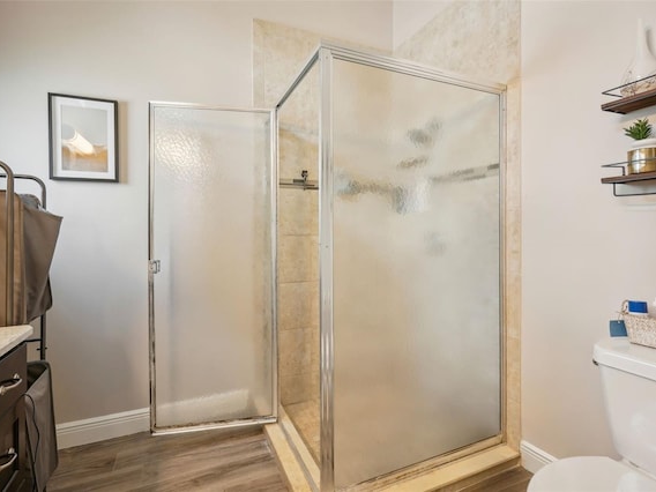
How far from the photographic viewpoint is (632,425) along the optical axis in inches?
40.4

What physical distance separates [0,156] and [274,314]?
1563 mm

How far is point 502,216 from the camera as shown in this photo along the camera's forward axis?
5.63 ft

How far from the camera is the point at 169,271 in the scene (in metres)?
1.97

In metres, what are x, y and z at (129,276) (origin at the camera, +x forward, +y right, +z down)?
(2.02, -1.10, 0.17)

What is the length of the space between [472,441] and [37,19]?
9.80 ft

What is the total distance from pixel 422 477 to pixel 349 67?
67.8 inches

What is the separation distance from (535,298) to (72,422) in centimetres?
244

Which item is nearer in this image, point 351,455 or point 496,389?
point 351,455

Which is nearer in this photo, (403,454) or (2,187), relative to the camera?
(403,454)

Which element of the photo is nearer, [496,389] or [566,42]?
[566,42]

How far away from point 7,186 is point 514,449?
7.54ft

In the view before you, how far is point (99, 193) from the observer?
1958 millimetres

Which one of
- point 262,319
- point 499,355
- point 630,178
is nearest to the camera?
point 630,178

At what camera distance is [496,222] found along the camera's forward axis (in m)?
1.71

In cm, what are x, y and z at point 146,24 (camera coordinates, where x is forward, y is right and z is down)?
(200, -100, -122)

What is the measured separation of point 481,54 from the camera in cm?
183

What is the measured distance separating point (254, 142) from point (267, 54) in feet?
2.02

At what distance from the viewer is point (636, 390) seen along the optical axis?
102 centimetres

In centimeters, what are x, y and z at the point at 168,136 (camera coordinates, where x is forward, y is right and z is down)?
(193, -85, -58)

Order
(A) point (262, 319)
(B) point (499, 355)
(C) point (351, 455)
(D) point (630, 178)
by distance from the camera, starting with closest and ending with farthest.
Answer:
(D) point (630, 178), (C) point (351, 455), (B) point (499, 355), (A) point (262, 319)

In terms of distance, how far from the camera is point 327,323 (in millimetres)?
1384

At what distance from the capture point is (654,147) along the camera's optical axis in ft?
3.69
